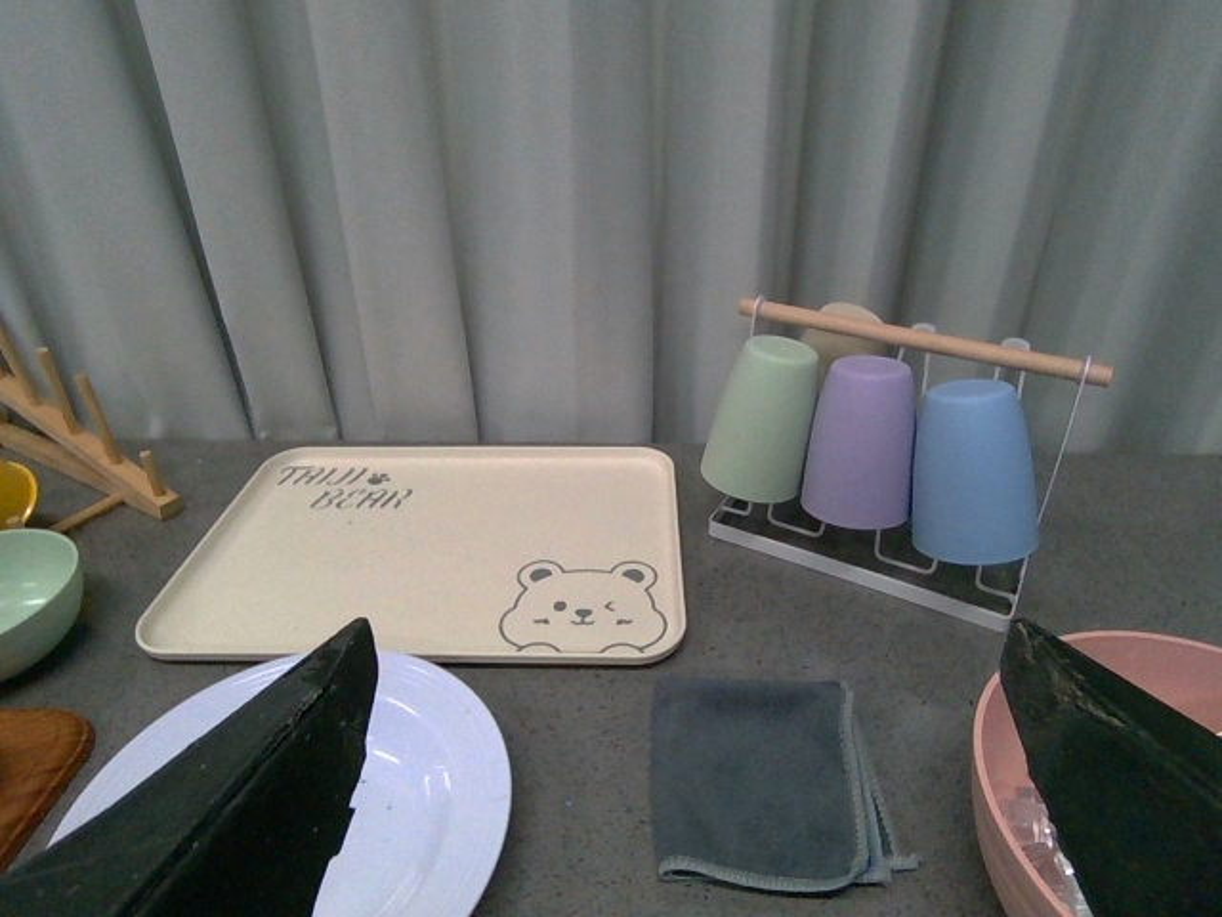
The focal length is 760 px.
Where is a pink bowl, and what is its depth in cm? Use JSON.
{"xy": [1169, 673], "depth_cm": 38.1}
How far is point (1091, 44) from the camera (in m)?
0.589
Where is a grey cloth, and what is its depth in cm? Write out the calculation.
Location: (762, 784)
Edges: (650, 786), (877, 786)
Apparent size = 877 - 650 = 227 px
True size ≈ 12.3 cm
Depth = focal length · true size / apparent size = 760 · 12.3 / 227 = 41.2 cm
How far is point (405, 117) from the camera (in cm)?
60.0
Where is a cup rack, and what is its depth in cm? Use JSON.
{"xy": [927, 339], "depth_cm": 52.7}
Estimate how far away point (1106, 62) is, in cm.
60.4
